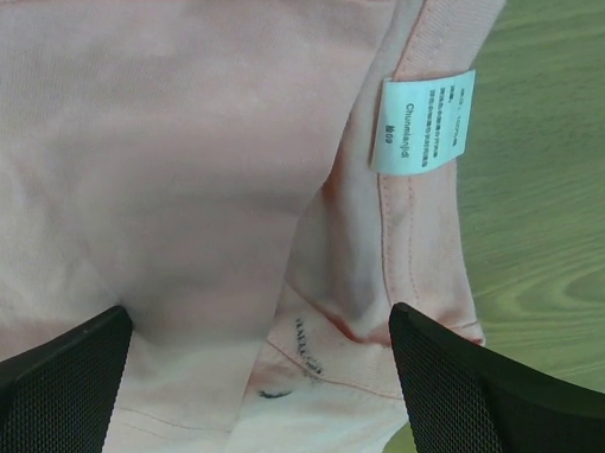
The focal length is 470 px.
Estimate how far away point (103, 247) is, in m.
0.134
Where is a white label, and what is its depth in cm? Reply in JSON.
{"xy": [422, 122], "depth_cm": 12.7}
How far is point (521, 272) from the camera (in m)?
0.171
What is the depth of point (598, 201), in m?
0.161
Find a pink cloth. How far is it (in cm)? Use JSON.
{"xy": [144, 139], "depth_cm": 11.9}
